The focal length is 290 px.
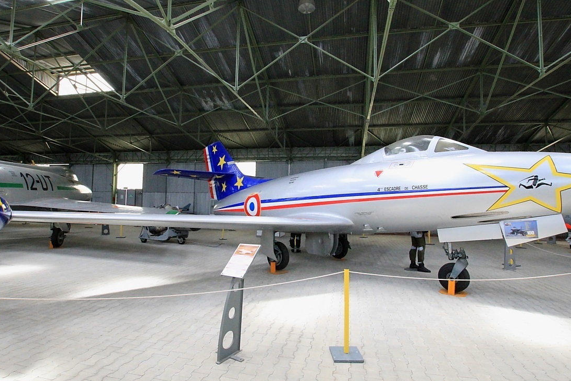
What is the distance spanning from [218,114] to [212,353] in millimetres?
16693

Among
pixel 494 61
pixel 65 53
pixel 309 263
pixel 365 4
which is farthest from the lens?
pixel 65 53

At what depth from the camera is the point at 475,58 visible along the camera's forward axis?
1255 cm

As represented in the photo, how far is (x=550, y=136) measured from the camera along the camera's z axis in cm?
1713

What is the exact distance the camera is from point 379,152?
22.1ft

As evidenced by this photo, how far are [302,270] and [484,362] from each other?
4831 mm

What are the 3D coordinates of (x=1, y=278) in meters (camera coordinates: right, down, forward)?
(-6.39, 1.96, 6.37)

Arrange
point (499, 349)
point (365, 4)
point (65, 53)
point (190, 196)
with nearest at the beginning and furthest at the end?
point (499, 349)
point (365, 4)
point (65, 53)
point (190, 196)

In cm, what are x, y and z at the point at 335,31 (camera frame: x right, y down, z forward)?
(207, -661, 1163)

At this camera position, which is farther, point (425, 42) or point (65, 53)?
point (65, 53)

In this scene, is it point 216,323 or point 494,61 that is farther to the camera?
point 494,61

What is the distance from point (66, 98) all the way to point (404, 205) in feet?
69.8

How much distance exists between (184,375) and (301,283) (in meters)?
3.78

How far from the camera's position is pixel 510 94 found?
47.2 ft

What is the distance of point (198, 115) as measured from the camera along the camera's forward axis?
56.3 ft

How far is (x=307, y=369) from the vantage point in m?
3.00

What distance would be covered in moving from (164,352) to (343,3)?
1183 cm

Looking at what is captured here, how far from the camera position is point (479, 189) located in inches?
198

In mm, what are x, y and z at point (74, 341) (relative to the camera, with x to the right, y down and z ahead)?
(-2570, 1835, 3493)

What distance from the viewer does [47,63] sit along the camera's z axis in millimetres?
16057

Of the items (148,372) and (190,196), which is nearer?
(148,372)

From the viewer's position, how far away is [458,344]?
360 centimetres

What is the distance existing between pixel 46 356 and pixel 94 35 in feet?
49.4
